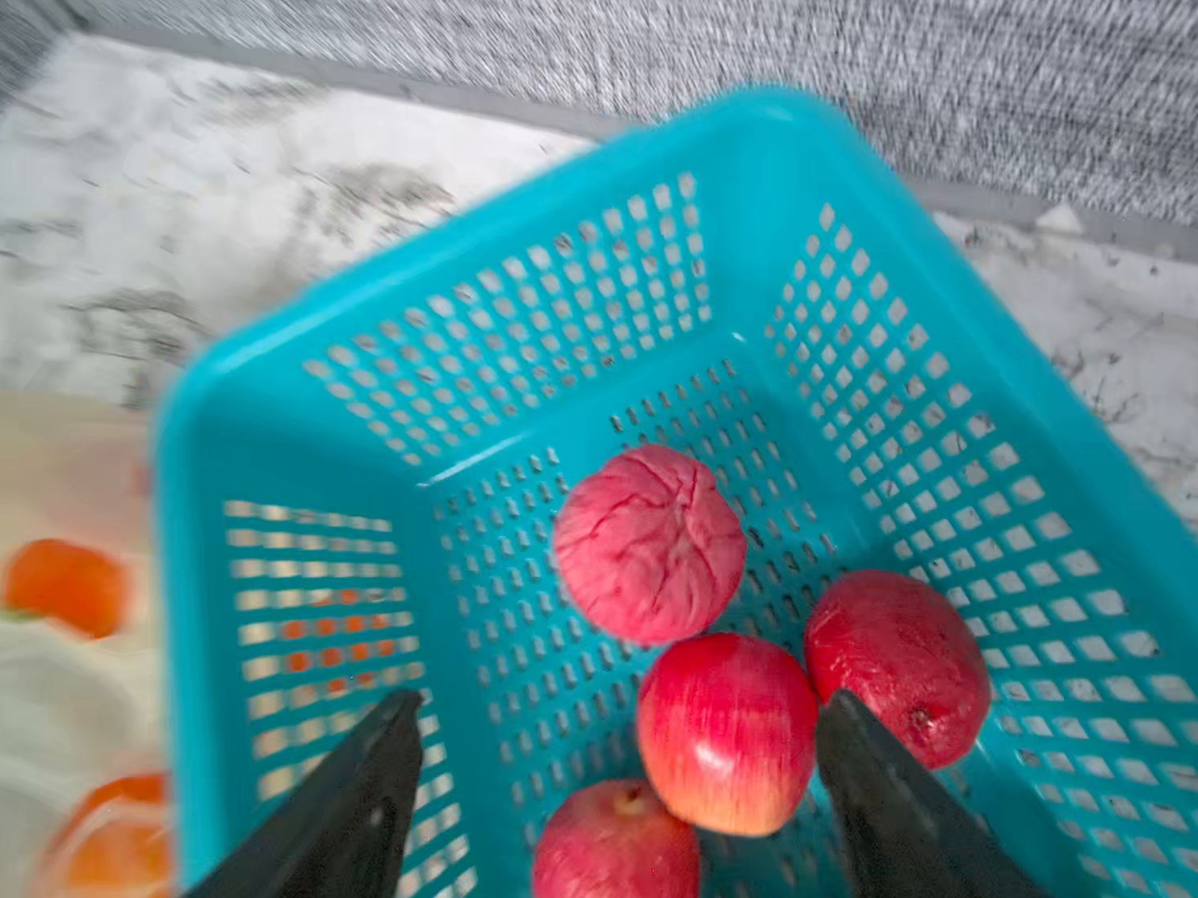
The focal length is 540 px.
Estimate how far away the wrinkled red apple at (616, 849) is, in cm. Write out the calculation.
True size ≈ 5.5 cm
Endpoints: (537, 849), (699, 849)
Size in the image = 699 - 537 = 162 px
Distance from the camera = focal length × true size / size in the image = 540 × 5.5 / 162 = 18.3 cm
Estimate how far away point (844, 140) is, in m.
0.18
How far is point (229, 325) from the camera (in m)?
0.35
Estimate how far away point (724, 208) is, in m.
0.22
